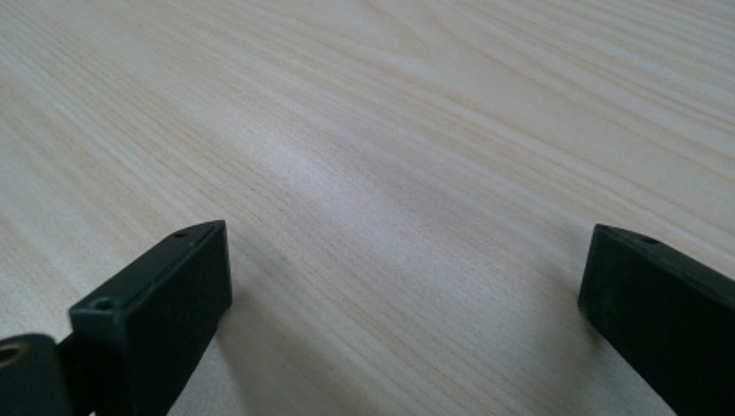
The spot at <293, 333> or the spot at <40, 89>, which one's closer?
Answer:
spot at <293, 333>
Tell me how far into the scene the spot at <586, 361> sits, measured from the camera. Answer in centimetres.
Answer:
9.1
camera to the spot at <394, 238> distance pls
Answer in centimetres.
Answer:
10.6
